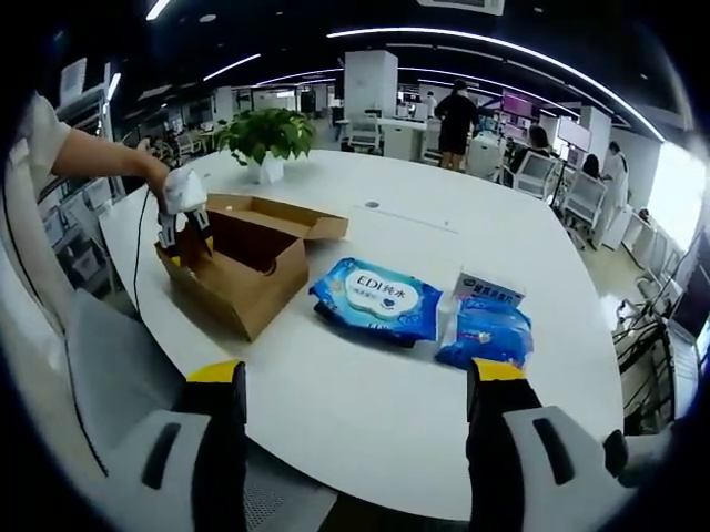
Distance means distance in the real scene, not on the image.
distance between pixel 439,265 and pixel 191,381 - 44.3 centimetres
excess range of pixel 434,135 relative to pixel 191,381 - 261.2 centimetres
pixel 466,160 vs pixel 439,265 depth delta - 210.0 centimetres
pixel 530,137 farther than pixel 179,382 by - 132.1 centimetres
